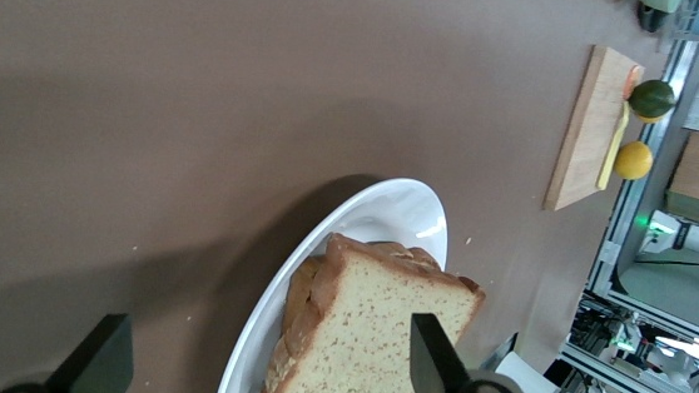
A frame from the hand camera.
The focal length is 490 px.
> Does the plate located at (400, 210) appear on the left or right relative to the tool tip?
right
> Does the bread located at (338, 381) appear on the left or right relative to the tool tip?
right
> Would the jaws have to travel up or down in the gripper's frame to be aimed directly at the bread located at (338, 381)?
down
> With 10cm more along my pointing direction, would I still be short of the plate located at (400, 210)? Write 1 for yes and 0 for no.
1
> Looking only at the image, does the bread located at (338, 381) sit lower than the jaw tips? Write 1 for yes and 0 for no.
1
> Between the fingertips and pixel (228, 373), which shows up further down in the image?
pixel (228, 373)
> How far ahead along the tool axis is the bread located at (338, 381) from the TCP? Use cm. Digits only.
10.1
